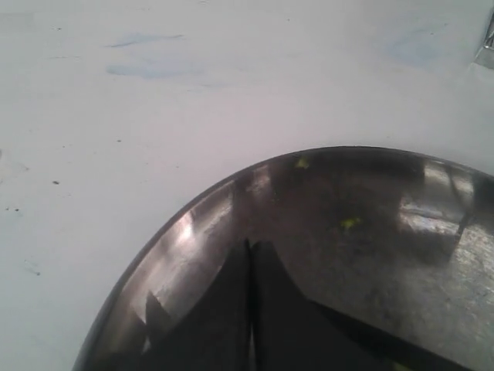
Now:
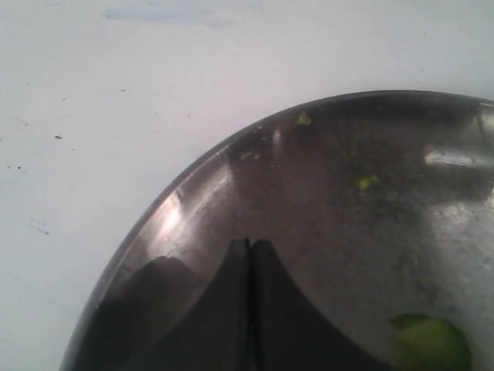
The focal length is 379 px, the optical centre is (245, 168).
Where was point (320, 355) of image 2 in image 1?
on the gripper
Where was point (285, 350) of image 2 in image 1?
on the gripper
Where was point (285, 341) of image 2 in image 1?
on the gripper
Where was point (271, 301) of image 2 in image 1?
on the gripper
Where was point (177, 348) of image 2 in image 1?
on the gripper
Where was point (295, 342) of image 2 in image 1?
on the gripper
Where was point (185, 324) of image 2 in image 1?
on the gripper
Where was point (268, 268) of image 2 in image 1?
on the gripper
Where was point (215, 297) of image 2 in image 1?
on the gripper
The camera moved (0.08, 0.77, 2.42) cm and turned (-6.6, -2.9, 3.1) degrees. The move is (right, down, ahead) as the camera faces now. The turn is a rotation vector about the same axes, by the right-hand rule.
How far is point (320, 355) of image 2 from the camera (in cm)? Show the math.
Same point in image 1: it moves with the camera, so can't triangulate
Depth by eye ≈ 6.2 cm
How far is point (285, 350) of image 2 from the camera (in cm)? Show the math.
Same point in image 1: it moves with the camera, so can't triangulate
Depth by eye ≈ 6.4 cm
